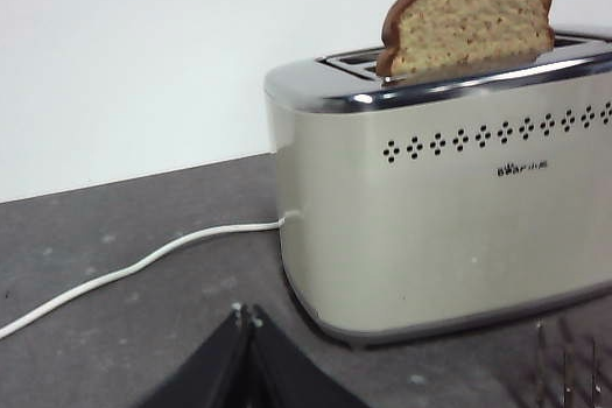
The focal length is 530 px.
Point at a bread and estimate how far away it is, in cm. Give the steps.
Position in the image: (480, 14)
Opposite edges: (382, 29), (550, 5)
Span in the image = sqrt((550 - 382)**2 + (29 - 5)**2) = 170 px
True span ~ 10.4 cm
Depth = focal length * true span / span in the image = 530 * 10.4 / 170 = 32.4 cm
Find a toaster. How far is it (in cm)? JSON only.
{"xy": [444, 203], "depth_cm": 31.1}
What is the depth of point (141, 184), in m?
0.735
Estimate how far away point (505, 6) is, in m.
0.311
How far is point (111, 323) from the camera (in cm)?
43.3
